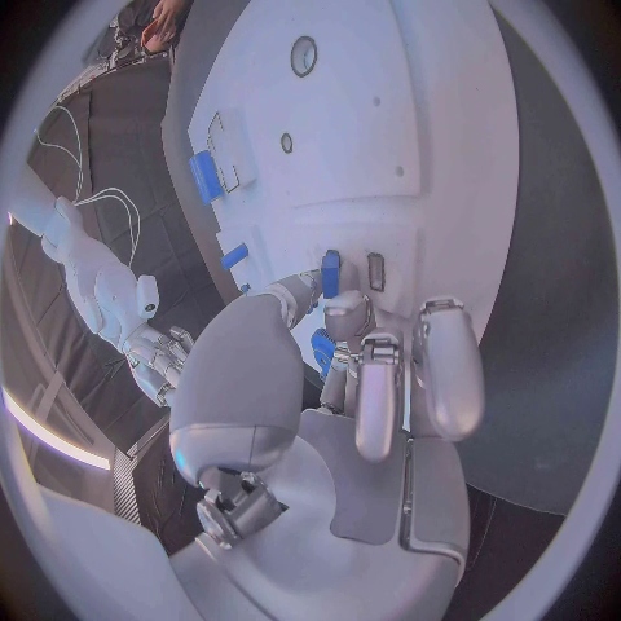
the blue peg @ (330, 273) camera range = 12.0cm
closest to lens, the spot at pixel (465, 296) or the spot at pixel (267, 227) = the spot at pixel (465, 296)
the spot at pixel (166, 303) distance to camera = 83.0cm
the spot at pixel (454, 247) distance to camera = 7.4cm
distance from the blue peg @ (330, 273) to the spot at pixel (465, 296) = 8.8cm
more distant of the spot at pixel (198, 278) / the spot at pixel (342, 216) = the spot at pixel (198, 278)
